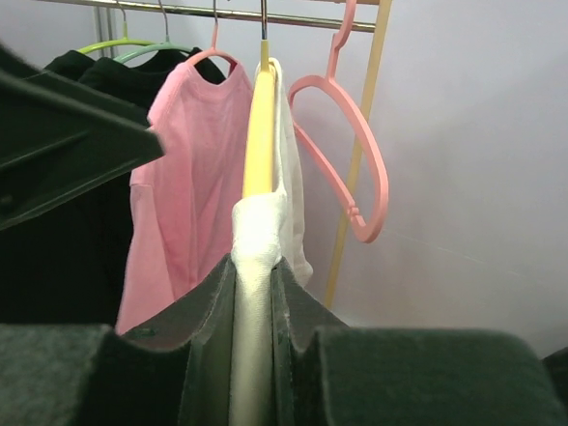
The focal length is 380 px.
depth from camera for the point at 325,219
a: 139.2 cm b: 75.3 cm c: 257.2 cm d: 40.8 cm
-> b: 75.3 cm
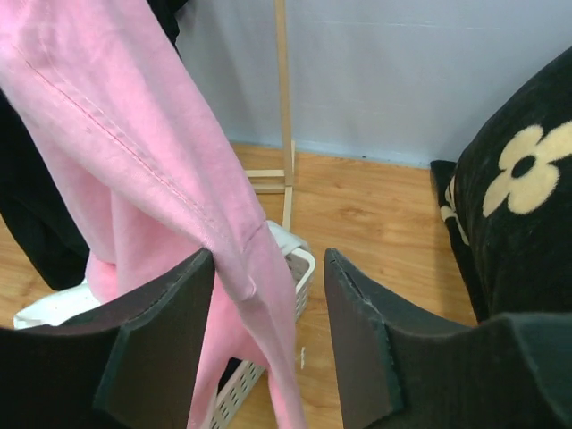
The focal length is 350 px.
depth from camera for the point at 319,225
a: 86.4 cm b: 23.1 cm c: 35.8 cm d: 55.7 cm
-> d: 55.7 cm
